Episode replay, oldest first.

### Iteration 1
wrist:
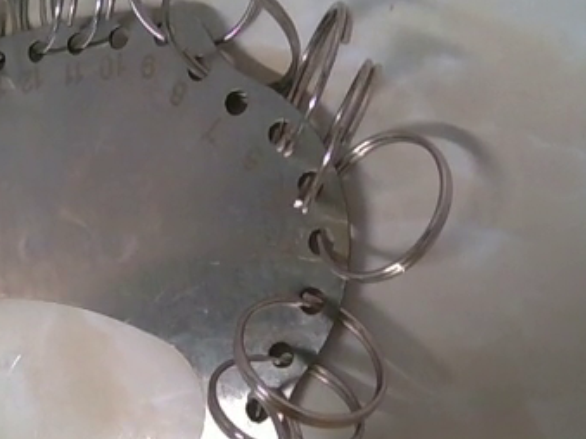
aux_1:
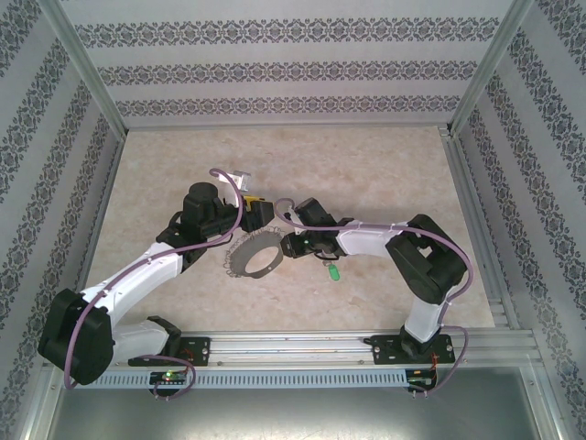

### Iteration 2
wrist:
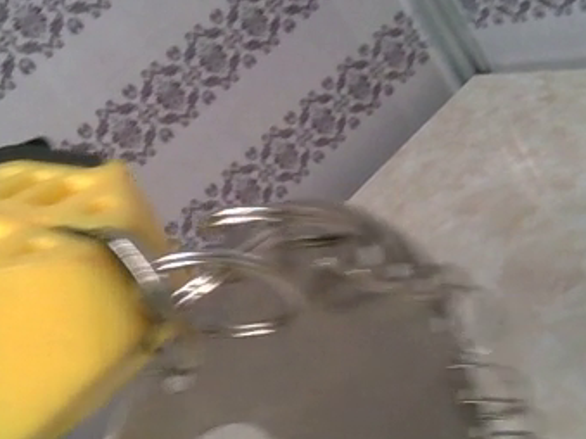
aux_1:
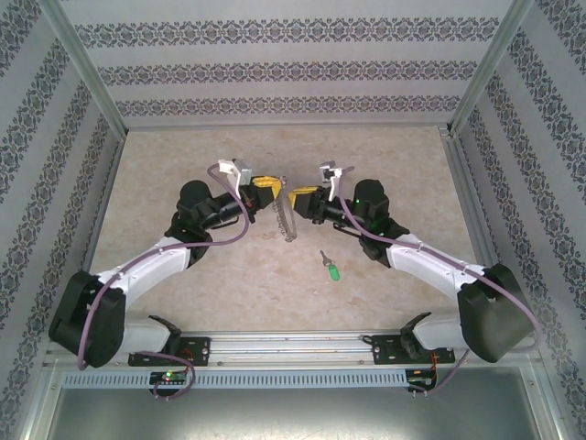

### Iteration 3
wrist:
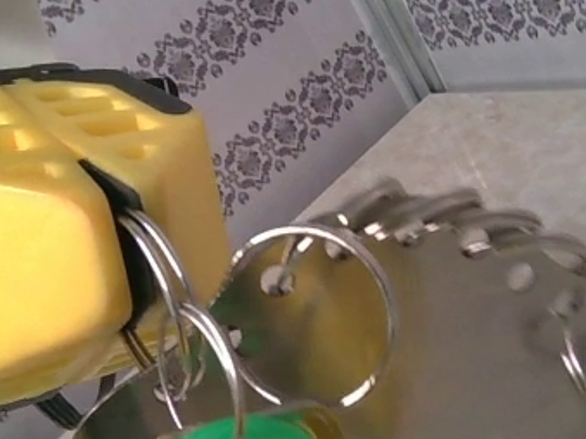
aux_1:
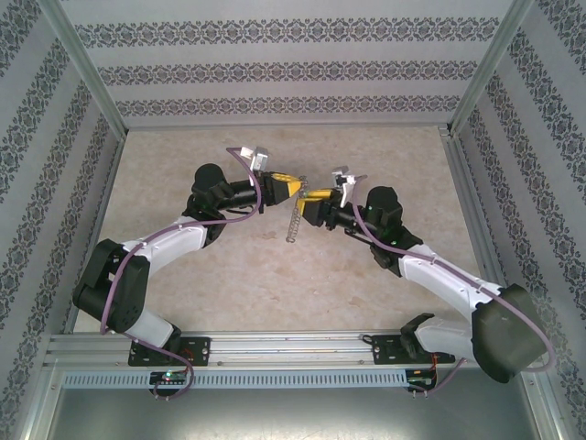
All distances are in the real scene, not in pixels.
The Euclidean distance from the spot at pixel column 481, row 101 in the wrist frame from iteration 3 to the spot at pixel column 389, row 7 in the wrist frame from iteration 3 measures 0.172m.
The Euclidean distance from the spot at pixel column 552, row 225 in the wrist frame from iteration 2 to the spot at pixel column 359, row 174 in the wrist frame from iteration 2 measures 0.330m.
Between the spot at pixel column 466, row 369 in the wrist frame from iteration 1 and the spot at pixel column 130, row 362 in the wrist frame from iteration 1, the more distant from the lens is the spot at pixel column 130, row 362 in the wrist frame from iteration 1.
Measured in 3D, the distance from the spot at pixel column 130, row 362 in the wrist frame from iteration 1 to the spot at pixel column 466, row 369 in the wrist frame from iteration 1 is 0.058m.
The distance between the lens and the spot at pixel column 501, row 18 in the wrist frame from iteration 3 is 0.729m.
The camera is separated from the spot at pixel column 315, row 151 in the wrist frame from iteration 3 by 0.841m.
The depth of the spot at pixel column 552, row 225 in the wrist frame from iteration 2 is 0.513m.
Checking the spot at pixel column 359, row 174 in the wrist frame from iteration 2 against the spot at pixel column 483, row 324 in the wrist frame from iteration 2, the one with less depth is the spot at pixel column 483, row 324 in the wrist frame from iteration 2.
